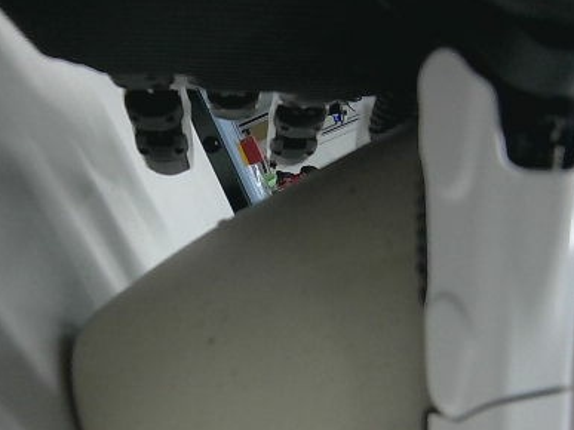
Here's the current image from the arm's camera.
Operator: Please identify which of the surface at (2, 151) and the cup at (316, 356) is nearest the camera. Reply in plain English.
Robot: The cup at (316, 356), by the look of it.
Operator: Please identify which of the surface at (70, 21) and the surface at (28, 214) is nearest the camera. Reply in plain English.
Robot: The surface at (70, 21), by the look of it.
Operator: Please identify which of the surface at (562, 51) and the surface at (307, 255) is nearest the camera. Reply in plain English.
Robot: The surface at (562, 51), by the look of it.
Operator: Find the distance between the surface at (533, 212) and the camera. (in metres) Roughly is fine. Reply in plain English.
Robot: It's 0.08 m away.
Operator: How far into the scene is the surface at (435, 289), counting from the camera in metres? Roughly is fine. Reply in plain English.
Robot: Roughly 0.09 m from the viewpoint.
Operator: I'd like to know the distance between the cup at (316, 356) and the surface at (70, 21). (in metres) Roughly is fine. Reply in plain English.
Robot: About 0.06 m.
